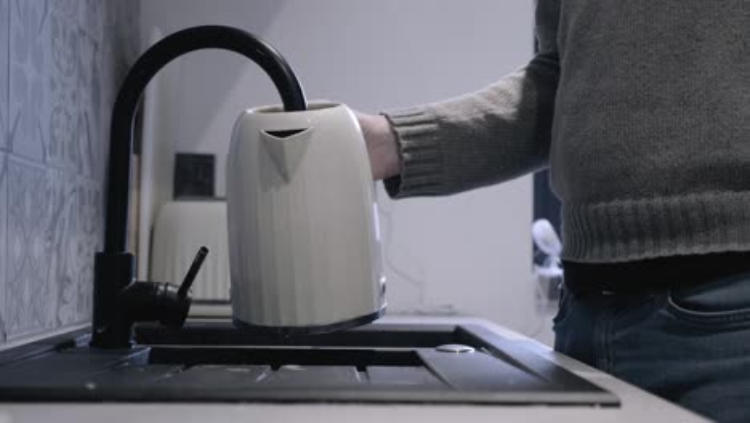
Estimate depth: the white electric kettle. 1.10 metres
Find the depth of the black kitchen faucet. 1.25 metres
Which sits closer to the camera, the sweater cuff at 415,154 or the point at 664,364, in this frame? the point at 664,364
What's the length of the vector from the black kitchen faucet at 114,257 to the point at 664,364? 0.58 metres
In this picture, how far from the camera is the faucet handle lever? 1.24 metres
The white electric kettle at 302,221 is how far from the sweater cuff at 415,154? 0.26 metres
